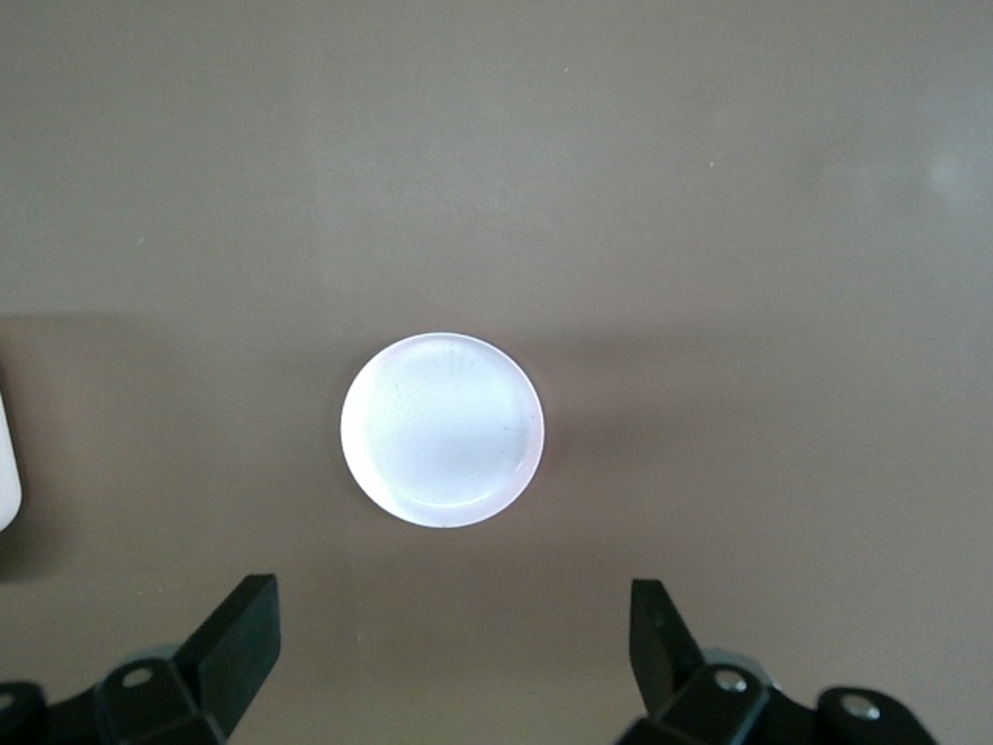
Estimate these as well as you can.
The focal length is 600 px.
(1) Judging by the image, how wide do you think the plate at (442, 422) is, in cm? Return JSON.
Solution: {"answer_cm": 18.5}
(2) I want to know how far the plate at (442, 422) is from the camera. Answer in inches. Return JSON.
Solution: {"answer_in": 22.1}
